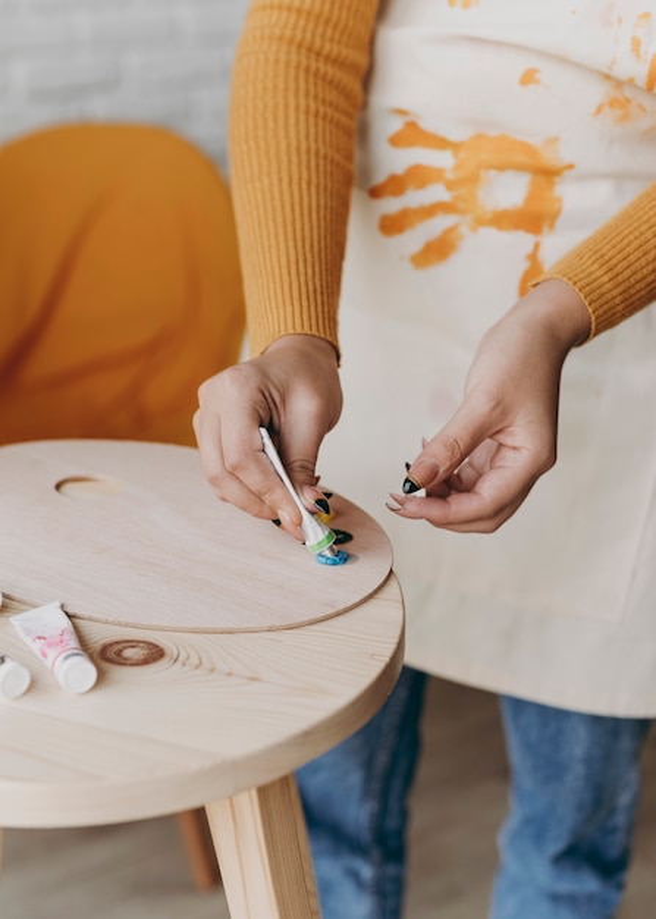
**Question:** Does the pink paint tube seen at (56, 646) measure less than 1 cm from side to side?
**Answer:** no

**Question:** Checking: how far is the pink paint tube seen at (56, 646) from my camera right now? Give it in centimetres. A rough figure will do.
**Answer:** 102

